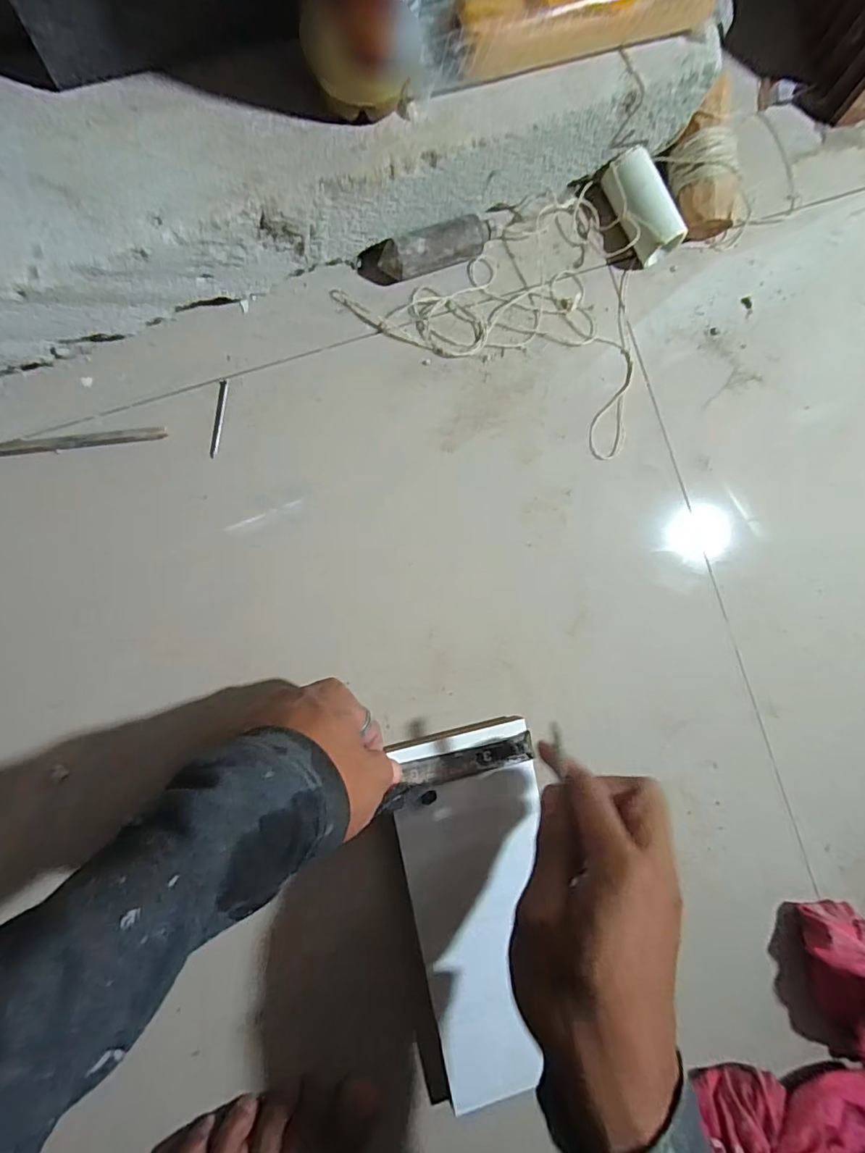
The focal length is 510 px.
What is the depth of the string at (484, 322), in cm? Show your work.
Edges: (331, 290), (618, 454)
Actual size ~ 23.0 cm
Size in pixels = sqrt((618 - 331)**2 + (454 - 290)**2) = 331 px
Depth = focal length * actual size / size in pixels = 510 * 23.0 / 331 = 35.4 cm
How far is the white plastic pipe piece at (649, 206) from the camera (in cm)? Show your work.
Edges: (617, 156), (667, 252)
Actual size ~ 7.6 cm
Size in pixels = sqrt((667 - 617)**2 + (252 - 156)**2) = 108 px
Depth = focal length * actual size / size in pixels = 510 * 7.6 / 108 = 35.9 cm
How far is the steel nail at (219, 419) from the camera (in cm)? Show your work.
Edges: (225, 379), (213, 459)
Actual size ~ 5.1 cm
Size in pixels = sqrt((225 - 213)**2 + (459 - 379)**2) = 81 px
Depth = focal length * actual size / size in pixels = 510 * 5.1 / 81 = 32.1 cm
